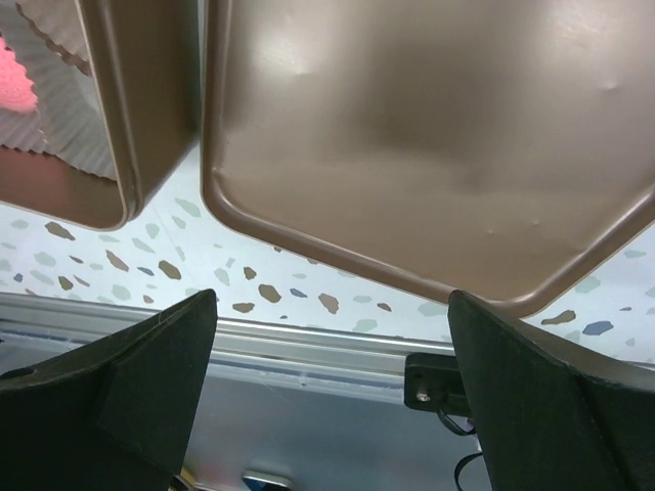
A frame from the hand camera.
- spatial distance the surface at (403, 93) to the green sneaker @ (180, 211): not visible
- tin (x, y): (114, 112)
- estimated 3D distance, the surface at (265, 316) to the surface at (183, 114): 16.2 centimeters
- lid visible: yes
